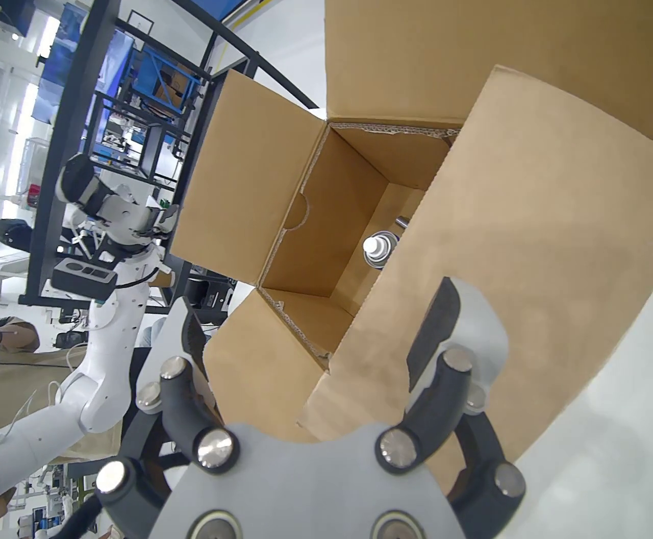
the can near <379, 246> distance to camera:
25.9 centimetres.
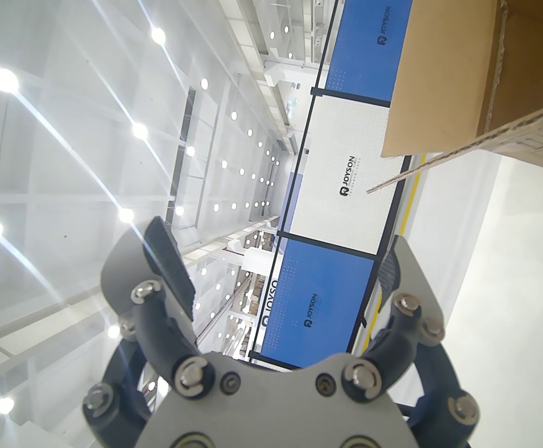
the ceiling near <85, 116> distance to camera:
543.5 centimetres.
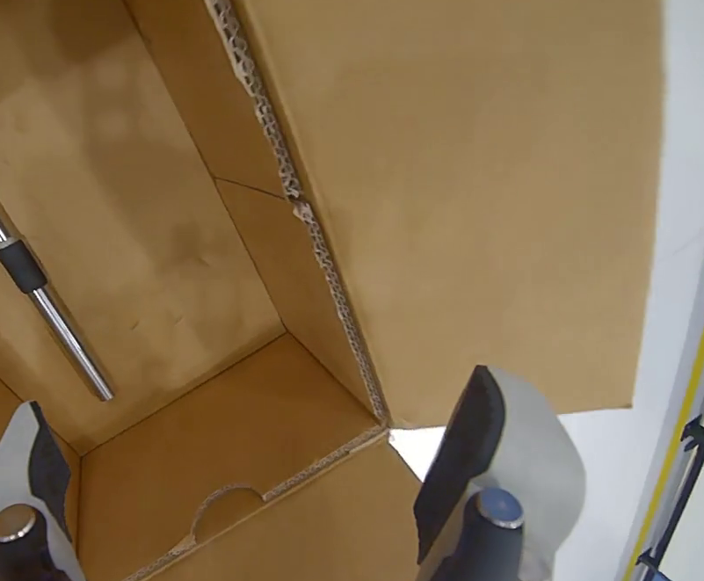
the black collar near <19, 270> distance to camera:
24.5 centimetres.
